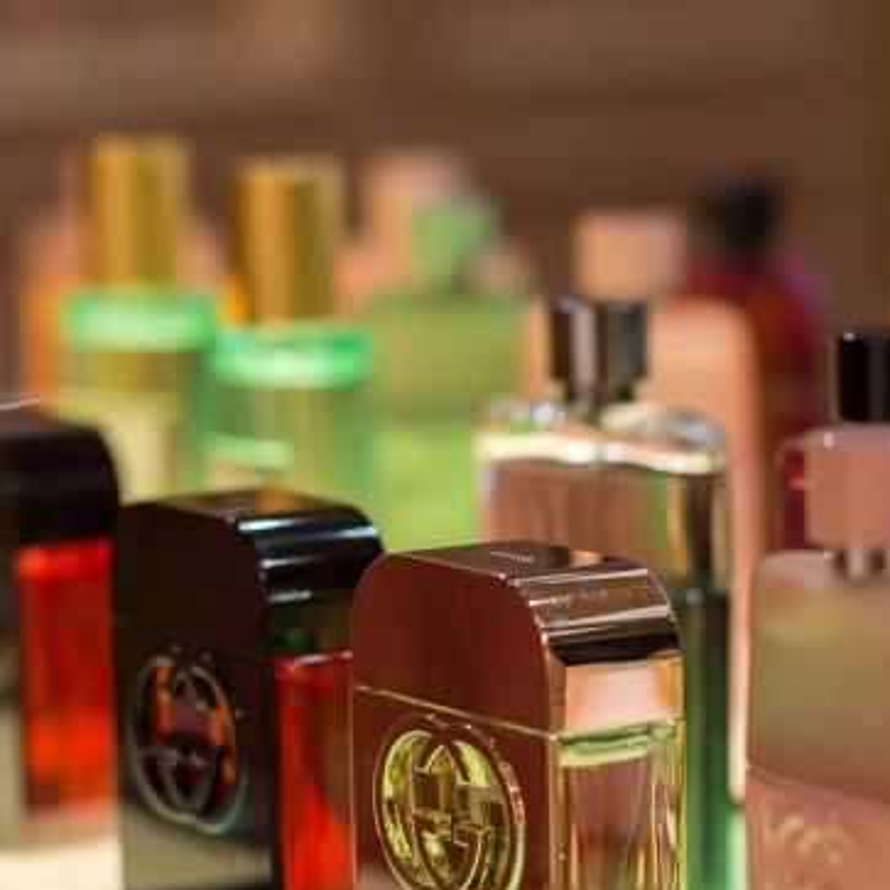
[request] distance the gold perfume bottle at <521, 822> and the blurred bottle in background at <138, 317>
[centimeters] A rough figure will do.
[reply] 44 cm.
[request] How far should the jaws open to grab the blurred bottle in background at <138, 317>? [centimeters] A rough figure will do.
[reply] 4 cm.
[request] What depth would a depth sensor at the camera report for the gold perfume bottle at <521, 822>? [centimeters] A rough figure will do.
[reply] 82 cm.
